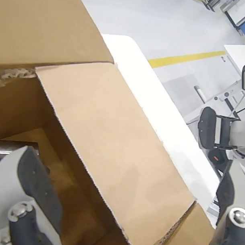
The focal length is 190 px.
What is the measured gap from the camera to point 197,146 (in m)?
0.645

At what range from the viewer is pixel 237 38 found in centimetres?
488.6

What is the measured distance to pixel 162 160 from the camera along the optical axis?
9.90 inches

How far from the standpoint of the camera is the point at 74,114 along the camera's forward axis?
8.42 inches

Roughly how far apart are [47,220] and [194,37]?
3597 mm

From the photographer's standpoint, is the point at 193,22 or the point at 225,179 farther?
the point at 193,22

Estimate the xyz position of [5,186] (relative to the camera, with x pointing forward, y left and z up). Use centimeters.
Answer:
(8.1, 5.1, -2.7)

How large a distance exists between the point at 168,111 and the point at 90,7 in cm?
158.9

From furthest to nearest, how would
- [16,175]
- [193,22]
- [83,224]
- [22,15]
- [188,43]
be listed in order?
1. [193,22]
2. [188,43]
3. [83,224]
4. [22,15]
5. [16,175]

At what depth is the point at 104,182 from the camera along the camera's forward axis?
19.6 cm

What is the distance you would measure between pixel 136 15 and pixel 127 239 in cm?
250.4

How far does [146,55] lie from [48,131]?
1883 millimetres

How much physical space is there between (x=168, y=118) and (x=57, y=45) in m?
0.439

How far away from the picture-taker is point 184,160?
56.9cm

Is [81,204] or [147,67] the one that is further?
[147,67]

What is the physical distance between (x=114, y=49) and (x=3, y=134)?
1.378 feet

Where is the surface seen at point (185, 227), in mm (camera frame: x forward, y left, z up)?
(214, -77, -127)

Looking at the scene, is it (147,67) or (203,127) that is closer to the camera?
(203,127)

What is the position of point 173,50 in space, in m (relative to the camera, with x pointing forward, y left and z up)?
(2.500, -0.635, 0.885)

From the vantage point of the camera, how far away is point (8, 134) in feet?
0.969

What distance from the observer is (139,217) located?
0.196m

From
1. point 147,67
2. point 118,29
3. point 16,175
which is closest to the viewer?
point 16,175

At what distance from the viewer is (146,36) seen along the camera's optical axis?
7.321ft
